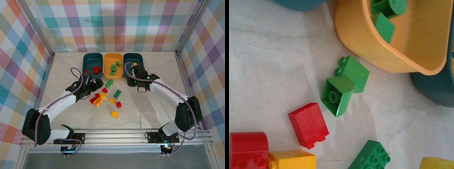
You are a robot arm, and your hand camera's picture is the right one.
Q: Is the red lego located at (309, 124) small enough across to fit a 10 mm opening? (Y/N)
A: N
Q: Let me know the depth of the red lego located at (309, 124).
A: about 209 mm
